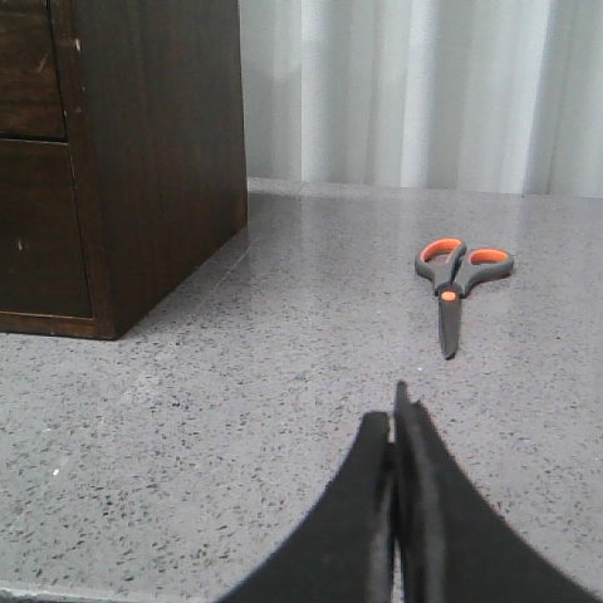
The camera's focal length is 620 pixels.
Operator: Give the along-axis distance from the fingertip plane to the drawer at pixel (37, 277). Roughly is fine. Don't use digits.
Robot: Twenty-three centimetres.
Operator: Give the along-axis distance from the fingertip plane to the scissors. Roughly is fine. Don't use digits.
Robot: Thirty-seven centimetres.
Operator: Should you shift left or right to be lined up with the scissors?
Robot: Right.
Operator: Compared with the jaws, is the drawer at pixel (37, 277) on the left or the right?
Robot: Left.
